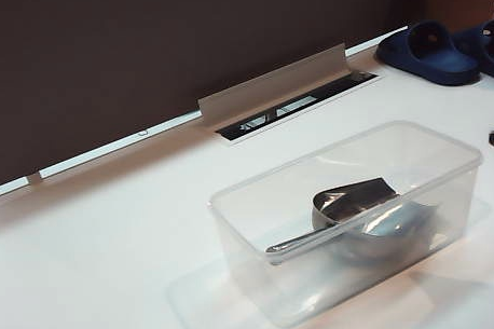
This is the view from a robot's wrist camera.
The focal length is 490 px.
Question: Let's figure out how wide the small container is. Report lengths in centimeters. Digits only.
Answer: 17.3

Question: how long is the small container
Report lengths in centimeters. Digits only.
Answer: 29.3

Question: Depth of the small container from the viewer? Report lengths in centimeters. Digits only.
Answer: 59.6

